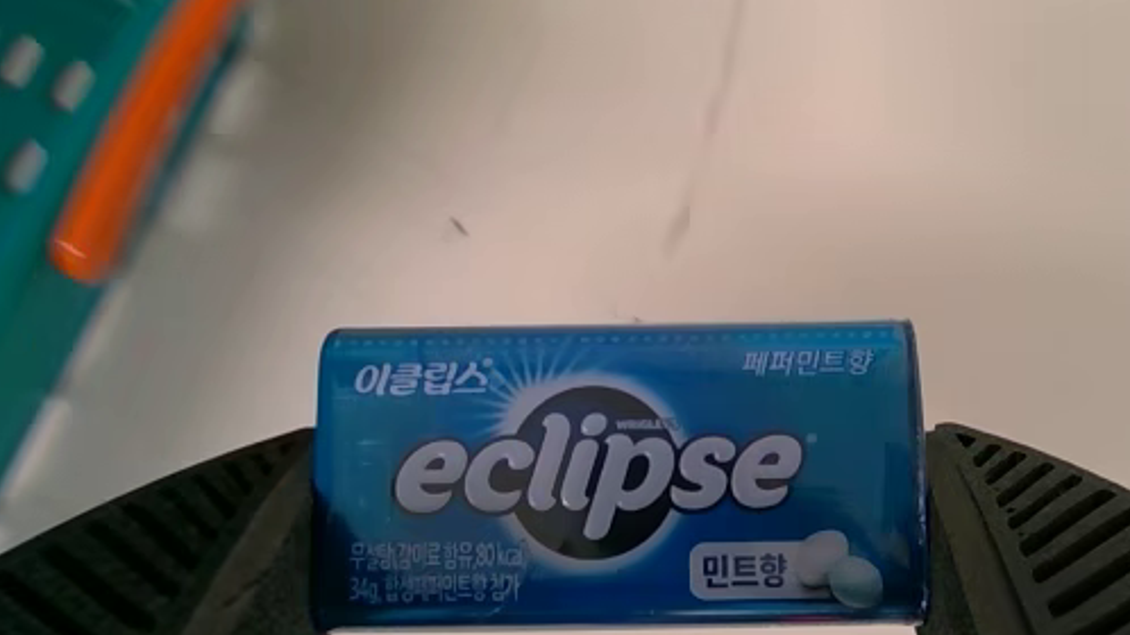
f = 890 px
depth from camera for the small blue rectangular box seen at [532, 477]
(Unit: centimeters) 10.5 centimeters
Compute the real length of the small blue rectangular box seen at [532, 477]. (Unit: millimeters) 73 millimeters
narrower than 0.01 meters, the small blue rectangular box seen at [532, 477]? No
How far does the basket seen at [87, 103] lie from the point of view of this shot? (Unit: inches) 6.5 inches
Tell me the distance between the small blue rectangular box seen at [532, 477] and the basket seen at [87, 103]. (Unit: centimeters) 13.0 centimeters
